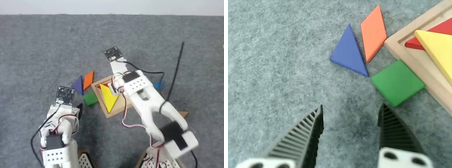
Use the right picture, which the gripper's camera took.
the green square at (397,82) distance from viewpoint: 151mm
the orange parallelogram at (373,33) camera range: 173mm
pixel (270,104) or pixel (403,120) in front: pixel (403,120)
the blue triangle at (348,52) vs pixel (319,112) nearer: pixel (319,112)
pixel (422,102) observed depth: 150mm
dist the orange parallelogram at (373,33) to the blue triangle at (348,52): 34mm
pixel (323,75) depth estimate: 180mm
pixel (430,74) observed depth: 153mm
